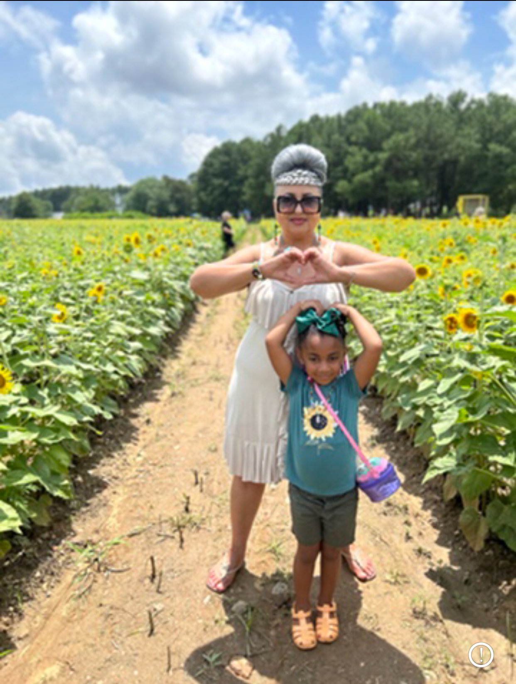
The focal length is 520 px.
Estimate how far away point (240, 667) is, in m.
2.188
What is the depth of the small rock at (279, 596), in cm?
258.2
